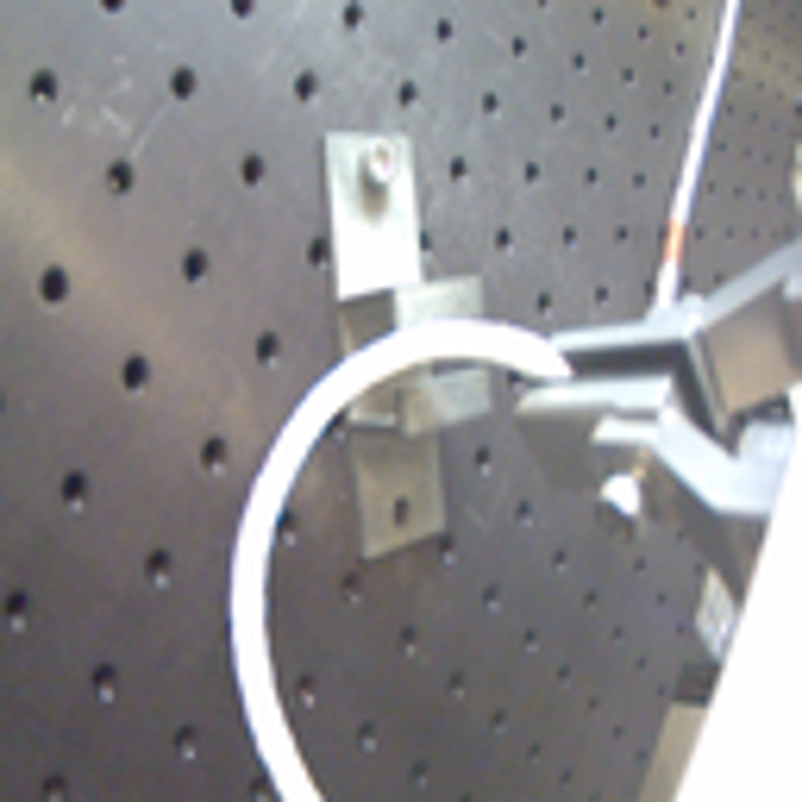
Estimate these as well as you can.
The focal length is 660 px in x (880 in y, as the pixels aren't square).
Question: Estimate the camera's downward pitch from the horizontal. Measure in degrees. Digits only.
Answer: 54

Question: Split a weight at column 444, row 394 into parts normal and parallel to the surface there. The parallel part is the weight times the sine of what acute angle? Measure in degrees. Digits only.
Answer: 4

